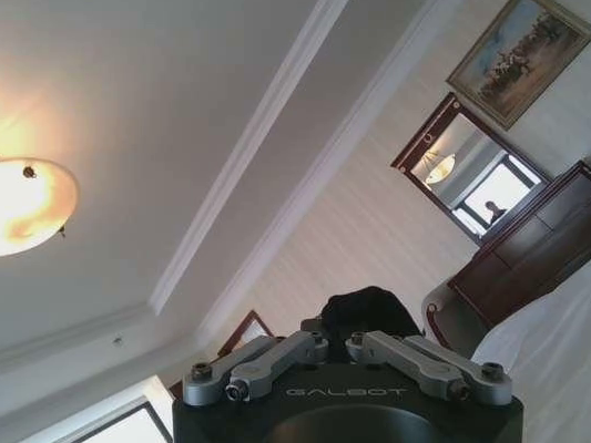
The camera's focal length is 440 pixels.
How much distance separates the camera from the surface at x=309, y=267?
434.1 cm

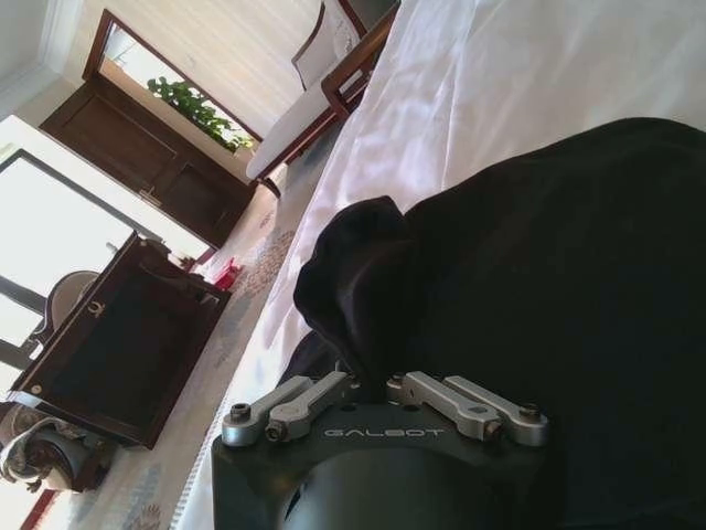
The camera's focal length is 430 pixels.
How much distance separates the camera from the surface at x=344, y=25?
275.7 cm

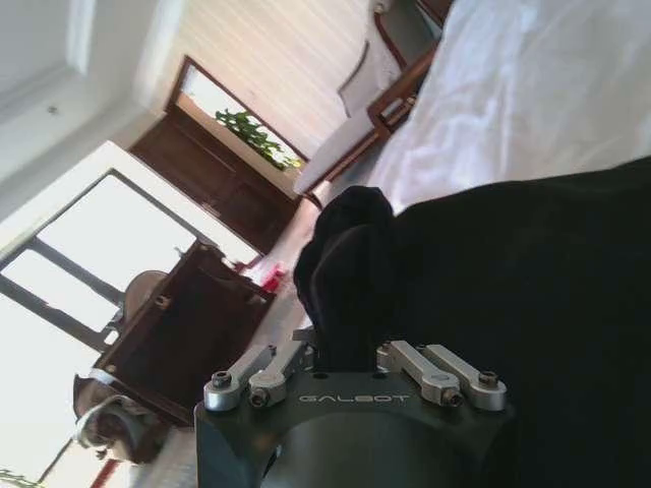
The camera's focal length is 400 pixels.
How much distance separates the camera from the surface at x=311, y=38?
356.7 cm

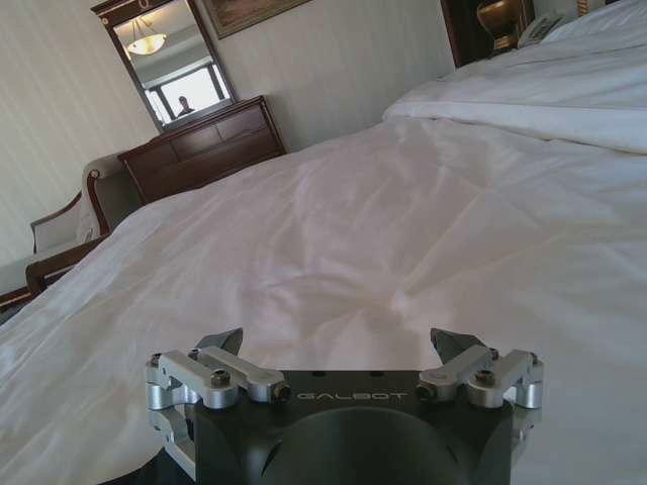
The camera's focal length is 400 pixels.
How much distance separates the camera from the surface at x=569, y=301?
27.8 cm

